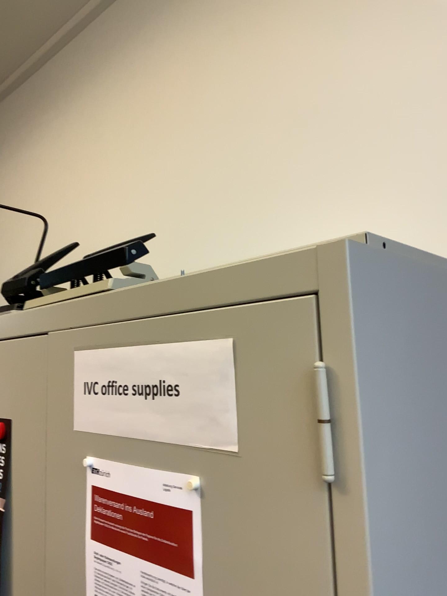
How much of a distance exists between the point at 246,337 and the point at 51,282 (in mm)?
604

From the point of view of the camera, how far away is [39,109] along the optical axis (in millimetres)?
2068

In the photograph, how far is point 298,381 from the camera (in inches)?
16.5

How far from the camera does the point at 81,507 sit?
64 centimetres

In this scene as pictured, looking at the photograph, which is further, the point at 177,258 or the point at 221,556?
the point at 177,258

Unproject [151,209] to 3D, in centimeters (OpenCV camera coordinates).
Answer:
(-21, -24, 147)

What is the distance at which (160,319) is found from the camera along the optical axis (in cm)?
55

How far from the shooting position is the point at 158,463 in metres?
0.54

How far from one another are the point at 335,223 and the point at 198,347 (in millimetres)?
607

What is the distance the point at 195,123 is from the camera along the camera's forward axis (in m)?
1.36

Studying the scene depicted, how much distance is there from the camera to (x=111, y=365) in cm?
61

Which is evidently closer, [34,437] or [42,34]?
[34,437]

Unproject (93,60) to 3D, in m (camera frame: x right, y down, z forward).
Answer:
(-0.46, -0.83, 1.77)

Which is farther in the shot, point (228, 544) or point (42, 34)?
point (42, 34)

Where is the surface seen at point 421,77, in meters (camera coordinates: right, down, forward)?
(0.37, -0.40, 0.91)

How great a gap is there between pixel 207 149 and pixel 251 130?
16 cm

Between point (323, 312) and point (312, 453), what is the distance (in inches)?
4.6

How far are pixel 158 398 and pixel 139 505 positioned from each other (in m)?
0.12

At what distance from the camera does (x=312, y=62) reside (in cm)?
110

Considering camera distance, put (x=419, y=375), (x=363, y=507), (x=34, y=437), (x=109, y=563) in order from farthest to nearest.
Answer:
1. (x=34, y=437)
2. (x=109, y=563)
3. (x=419, y=375)
4. (x=363, y=507)

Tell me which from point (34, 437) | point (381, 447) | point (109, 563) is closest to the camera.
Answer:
point (381, 447)

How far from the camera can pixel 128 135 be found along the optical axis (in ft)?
5.20

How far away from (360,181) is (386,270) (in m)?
0.59
